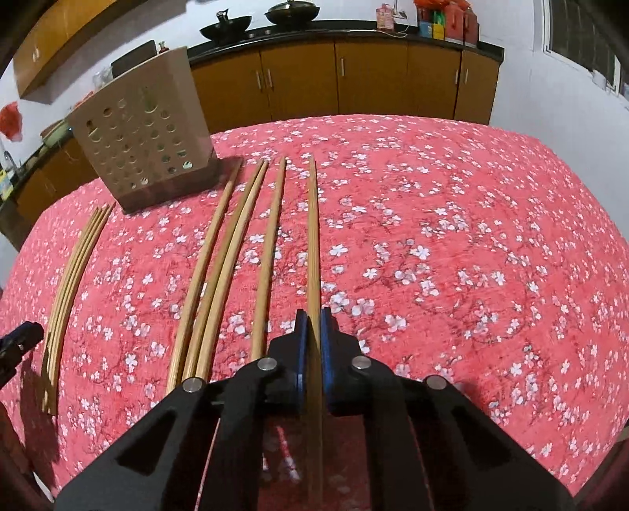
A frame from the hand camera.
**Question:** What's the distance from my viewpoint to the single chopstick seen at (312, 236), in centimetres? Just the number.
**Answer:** 16.6

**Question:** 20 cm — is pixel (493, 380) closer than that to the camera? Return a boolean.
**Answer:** True

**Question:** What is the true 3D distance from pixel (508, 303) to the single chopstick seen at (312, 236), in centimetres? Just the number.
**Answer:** 14.3

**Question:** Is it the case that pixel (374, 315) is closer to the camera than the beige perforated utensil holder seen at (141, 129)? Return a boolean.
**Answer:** True

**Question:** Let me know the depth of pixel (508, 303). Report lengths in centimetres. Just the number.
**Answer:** 11.8

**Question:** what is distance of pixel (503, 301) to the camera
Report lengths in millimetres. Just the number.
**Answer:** 120

